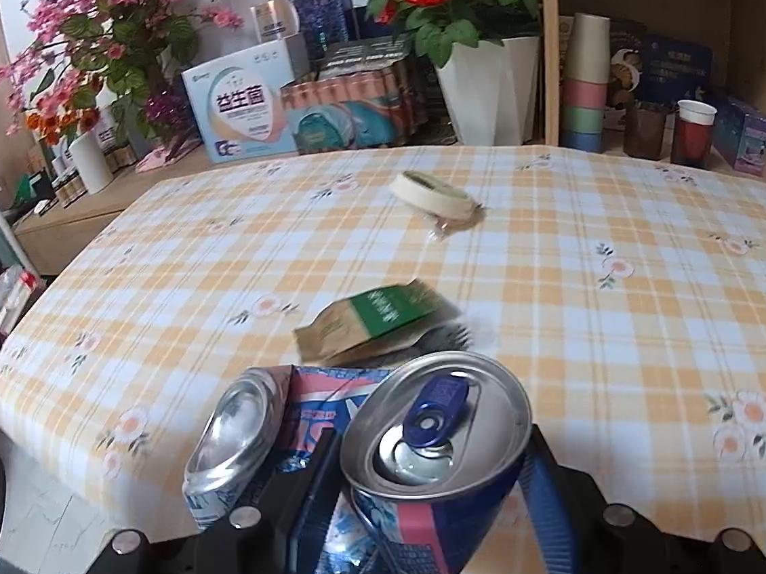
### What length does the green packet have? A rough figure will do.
Somewhere around 12 centimetres.

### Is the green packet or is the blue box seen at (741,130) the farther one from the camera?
That's the blue box.

